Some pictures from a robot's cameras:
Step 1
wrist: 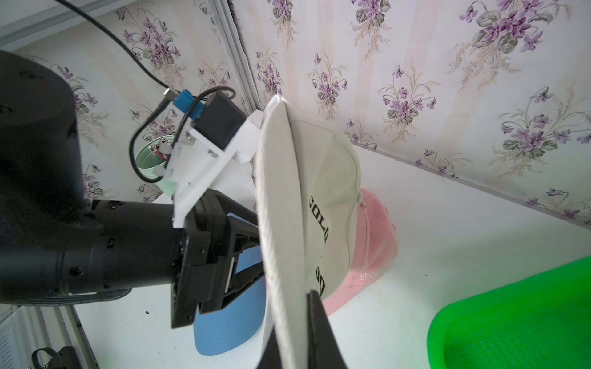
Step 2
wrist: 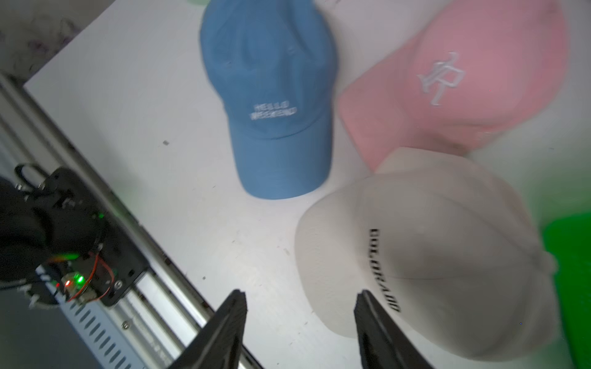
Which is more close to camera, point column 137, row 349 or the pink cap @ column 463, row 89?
The pink cap @ column 463, row 89.

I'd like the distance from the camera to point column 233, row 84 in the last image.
Roughly 0.224 m.

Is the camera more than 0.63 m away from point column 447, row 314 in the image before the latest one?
No.

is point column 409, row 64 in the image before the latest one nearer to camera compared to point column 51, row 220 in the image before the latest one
No.

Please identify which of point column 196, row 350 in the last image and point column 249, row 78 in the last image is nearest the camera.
Point column 196, row 350 in the last image.

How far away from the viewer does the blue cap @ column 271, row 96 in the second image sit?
Roughly 0.225 m.

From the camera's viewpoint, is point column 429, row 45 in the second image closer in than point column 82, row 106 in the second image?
Yes.

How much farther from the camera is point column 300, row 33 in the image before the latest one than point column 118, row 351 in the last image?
0.266 m.

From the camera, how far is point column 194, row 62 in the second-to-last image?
Roughly 0.614 m.

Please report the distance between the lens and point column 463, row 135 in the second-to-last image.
Roughly 0.451 m.

